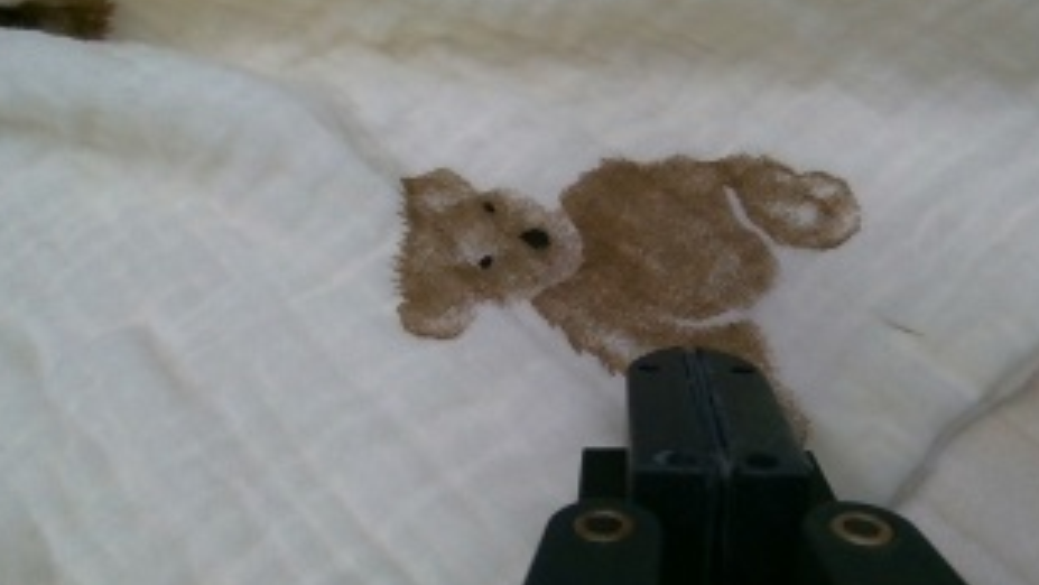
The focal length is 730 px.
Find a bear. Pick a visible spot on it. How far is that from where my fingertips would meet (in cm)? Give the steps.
Where the fingertips would meet: pixel (672, 395), depth ≈ 11.2 cm
Bear: pixel (643, 267), depth ≈ 12.6 cm
Ahead = object depth − fingertip depth = 12.6 − 11.2 = 1.4 cm
Right of the fingertips ≈ -0.4 cm
Down from the fingertips ≈ -2.1 cm
Distance = √(ahead² + right² + down²) = √(1.4² + (-0.4)² + (-2.1)²) = 2.6 cm
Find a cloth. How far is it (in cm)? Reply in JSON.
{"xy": [220, 469], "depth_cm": 11.5}
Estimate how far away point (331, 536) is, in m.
0.110
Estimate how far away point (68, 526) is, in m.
0.112
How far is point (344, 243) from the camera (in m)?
0.131
